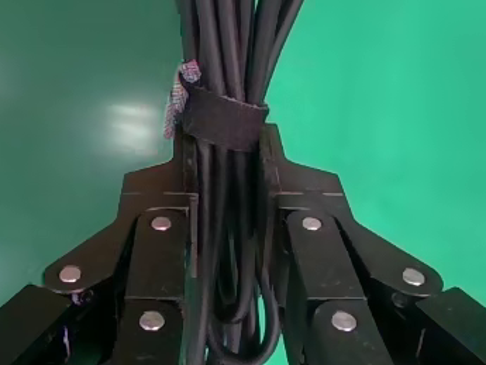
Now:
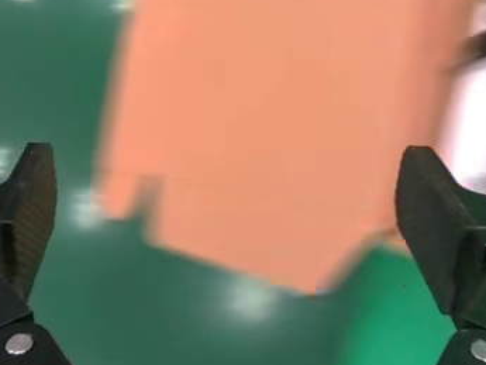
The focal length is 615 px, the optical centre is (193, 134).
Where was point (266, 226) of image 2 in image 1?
out of view
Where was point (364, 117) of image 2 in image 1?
out of view
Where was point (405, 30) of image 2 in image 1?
out of view
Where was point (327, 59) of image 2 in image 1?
out of view
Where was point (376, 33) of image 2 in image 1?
out of view
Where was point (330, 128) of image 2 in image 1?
out of view
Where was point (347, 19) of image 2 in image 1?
out of view
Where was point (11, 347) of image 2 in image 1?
on the gripper
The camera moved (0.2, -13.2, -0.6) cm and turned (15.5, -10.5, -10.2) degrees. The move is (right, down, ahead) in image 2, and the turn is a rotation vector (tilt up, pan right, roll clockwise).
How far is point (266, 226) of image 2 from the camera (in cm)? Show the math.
Match in image 1: out of view, so can't triangulate
Depth ≈ 41.5 cm
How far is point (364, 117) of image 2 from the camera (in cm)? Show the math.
Match in image 1: out of view, so can't triangulate
Depth ≈ 37.3 cm
